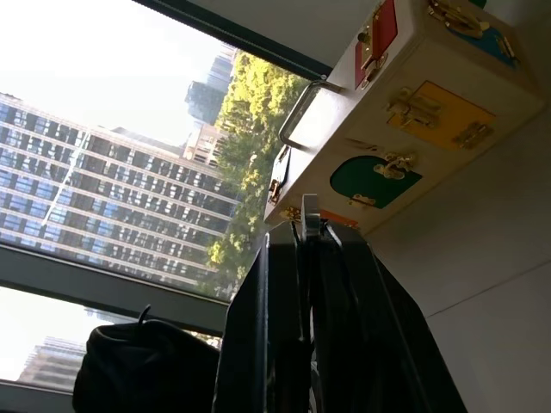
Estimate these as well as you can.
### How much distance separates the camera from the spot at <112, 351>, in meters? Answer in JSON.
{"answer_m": 0.802}

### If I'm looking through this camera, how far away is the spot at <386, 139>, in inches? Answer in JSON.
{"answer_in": 11.5}

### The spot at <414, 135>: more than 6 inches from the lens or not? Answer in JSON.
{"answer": true}

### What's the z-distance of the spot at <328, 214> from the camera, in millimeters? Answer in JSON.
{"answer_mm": 404}

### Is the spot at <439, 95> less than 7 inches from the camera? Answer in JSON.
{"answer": false}

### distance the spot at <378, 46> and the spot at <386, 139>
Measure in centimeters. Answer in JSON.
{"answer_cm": 7.4}

